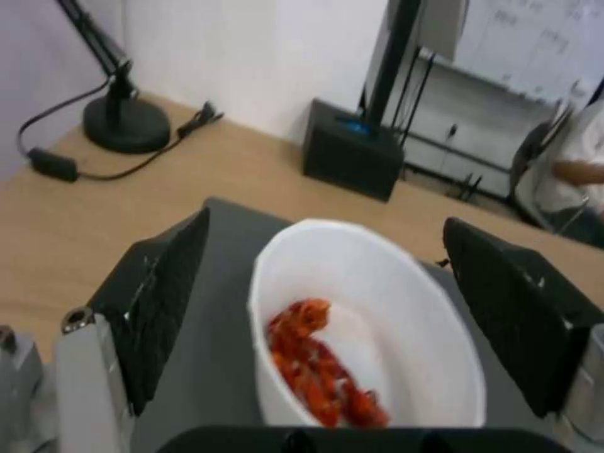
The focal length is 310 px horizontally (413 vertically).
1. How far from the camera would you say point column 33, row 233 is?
39 cm
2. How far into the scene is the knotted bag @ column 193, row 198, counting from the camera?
Not in frame
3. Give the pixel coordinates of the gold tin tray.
Not in the image
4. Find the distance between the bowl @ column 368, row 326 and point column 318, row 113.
42 cm
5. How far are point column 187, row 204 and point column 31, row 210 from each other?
20 cm
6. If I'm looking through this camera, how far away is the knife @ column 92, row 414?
No knife in this image
